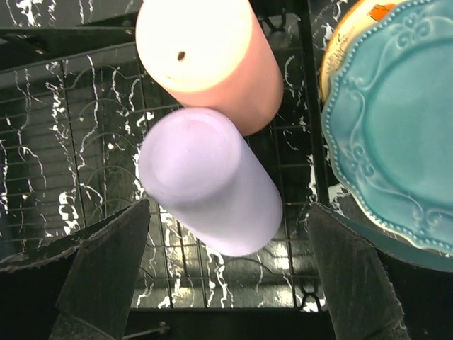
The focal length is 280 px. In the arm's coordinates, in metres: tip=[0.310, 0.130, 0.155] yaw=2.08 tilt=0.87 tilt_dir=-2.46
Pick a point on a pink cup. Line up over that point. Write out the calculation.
Pink cup: pixel (206, 57)
Where the gripper would land: (227, 208)
Error right in the image ~ -0.005 m
Error up in the image ~ 0.075 m
Image right, in the arm's axes = (cos(yaw), sin(yaw)) = (cos(2.08), sin(2.08)) = (-0.487, 0.873)
Image up, in the arm's axes = (-sin(yaw), cos(yaw)) = (-0.873, -0.487)
Move = error right * image right + error up * image up = -0.005 * (-0.487, 0.873) + 0.075 * (-0.873, -0.487) = (-0.063, -0.041) m
Target = tip + move = (0.310, 0.130) + (-0.063, -0.041) = (0.247, 0.089) m
Distance to move = sqrt((-0.063)**2 + (-0.041)**2) = 0.075 m
Lined up already (within 0.02 m)? 0.075 >= 0.02, so no
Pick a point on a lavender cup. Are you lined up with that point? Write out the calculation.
Lavender cup: pixel (209, 184)
Where the gripper would land: (227, 208)
Error right in the image ~ -0.006 m
Error up in the image ~ 0.014 m
Image right, in the arm's axes = (cos(yaw), sin(yaw)) = (cos(2.08), sin(2.08)) = (-0.487, 0.873)
Image up, in the arm's axes = (-sin(yaw), cos(yaw)) = (-0.873, -0.487)
Move = error right * image right + error up * image up = -0.006 * (-0.487, 0.873) + 0.014 * (-0.873, -0.487) = (-0.009, -0.012) m
Target = tip + move = (0.310, 0.130) + (-0.009, -0.012) = (0.301, 0.118) m
Distance to move = sqrt((-0.009)**2 + (-0.012)**2) = 0.015 m
Lined up (within 0.02 m)? 0.015 < 0.02, so yes
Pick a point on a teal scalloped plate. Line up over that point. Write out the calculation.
Teal scalloped plate: pixel (396, 142)
Where the gripper would land: (227, 208)
Error right in the image ~ 0.123 m
Error up in the image ~ 0.042 m
Image right, in the arm's axes = (cos(yaw), sin(yaw)) = (cos(2.08), sin(2.08)) = (-0.487, 0.873)
Image up, in the arm's axes = (-sin(yaw), cos(yaw)) = (-0.873, -0.487)
Move = error right * image right + error up * image up = 0.123 * (-0.487, 0.873) + 0.042 * (-0.873, -0.487) = (-0.097, 0.087) m
Target = tip + move = (0.310, 0.130) + (-0.097, 0.087) = (0.213, 0.217) m
Distance to move = sqrt((-0.097)**2 + 0.087**2) = 0.130 m
Lined up already (within 0.02 m)? 0.130 >= 0.02, so no
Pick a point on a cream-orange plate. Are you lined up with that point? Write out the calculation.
Cream-orange plate: pixel (340, 42)
Where the gripper would land: (227, 208)
Error right in the image ~ 0.078 m
Error up in the image ~ 0.127 m
Image right, in the arm's axes = (cos(yaw), sin(yaw)) = (cos(2.08), sin(2.08)) = (-0.487, 0.873)
Image up, in the arm's axes = (-sin(yaw), cos(yaw)) = (-0.873, -0.487)
Move = error right * image right + error up * image up = 0.078 * (-0.487, 0.873) + 0.127 * (-0.873, -0.487) = (-0.149, 0.006) m
Target = tip + move = (0.310, 0.130) + (-0.149, 0.006) = (0.161, 0.136) m
Distance to move = sqrt((-0.149)**2 + 0.006**2) = 0.149 m
Lined up (within 0.02 m)? 0.149 >= 0.02, so no
